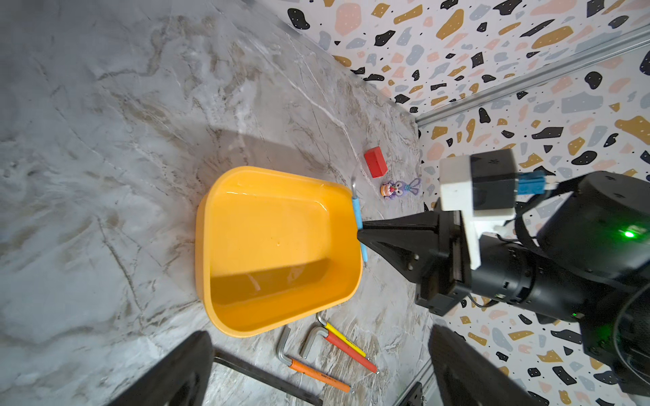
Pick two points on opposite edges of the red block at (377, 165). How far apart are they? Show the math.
Real size ≈ 6.1 cm
Edge pixels: (371, 149), (381, 176)
Size in pixels = √((381 − 371)² + (176 − 149)²) = 29 px
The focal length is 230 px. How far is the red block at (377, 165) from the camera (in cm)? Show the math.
Distance from the camera = focal length × real size / size in pixels = 230 × 6.1 / 29 = 48.4 cm
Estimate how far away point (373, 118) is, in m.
0.553
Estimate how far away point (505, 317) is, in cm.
66.1
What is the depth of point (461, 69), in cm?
56.6
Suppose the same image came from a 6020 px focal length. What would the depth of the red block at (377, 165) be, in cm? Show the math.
Distance from the camera = focal length × real size / size in pixels = 6020 × 6.1 / 29 = 1266.3 cm
